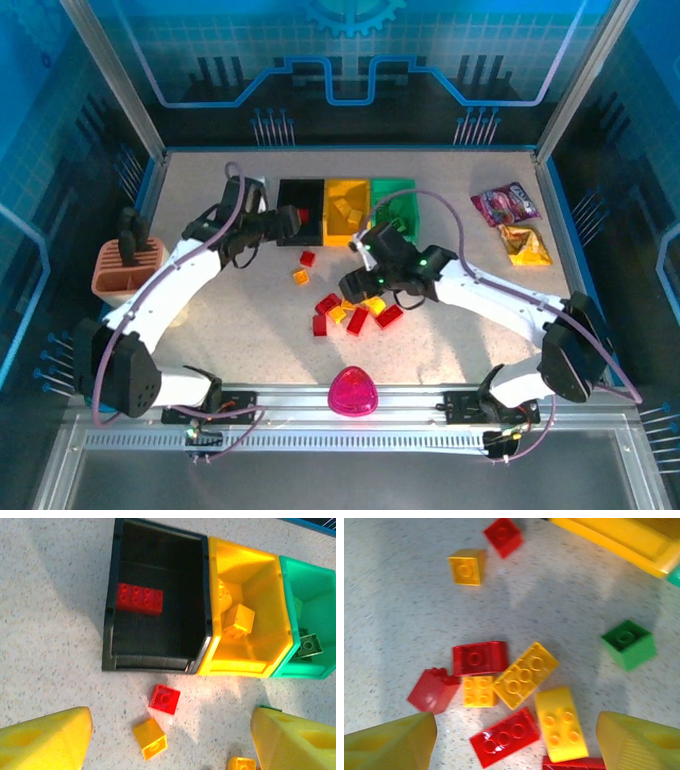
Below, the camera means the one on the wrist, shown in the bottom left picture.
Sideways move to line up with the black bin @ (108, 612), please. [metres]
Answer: Left 0.063m
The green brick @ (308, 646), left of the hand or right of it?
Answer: Right
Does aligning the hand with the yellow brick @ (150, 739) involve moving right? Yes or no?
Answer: No
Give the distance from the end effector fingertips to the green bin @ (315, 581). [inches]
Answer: 15.0in
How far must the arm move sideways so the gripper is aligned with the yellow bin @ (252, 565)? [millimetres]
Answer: Right 125mm
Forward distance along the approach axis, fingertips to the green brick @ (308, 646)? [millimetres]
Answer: 224mm
